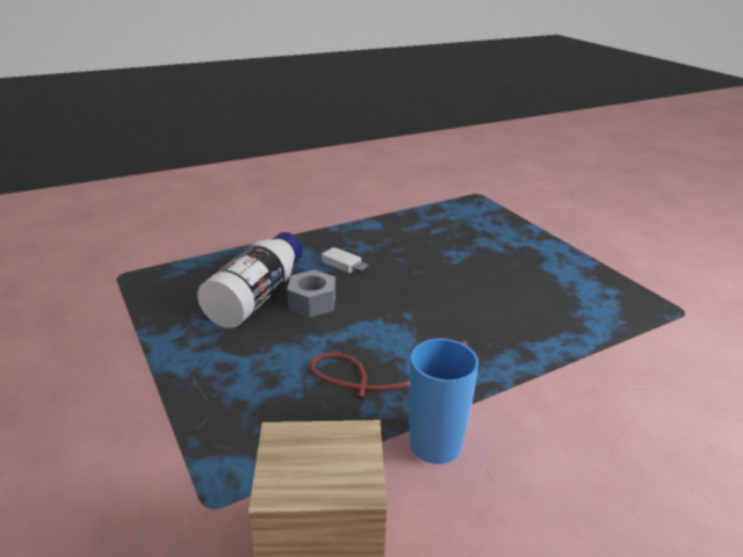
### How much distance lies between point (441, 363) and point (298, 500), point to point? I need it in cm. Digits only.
14

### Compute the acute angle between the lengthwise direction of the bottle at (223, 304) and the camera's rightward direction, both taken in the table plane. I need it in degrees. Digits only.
67

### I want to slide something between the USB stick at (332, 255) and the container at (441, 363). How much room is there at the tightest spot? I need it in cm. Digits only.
20

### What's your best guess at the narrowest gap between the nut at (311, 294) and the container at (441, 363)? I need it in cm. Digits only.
15

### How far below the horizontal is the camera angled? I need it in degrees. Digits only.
31

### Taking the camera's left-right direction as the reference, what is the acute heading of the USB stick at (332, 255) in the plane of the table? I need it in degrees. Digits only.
37

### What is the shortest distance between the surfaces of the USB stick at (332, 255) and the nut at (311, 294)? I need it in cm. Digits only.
4

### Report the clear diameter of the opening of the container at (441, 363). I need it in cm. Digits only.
4

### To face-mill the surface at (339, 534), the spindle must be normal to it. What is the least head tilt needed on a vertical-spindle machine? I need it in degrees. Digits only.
90

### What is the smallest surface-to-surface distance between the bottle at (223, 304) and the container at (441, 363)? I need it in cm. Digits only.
16

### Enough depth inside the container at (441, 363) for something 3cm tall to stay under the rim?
Yes

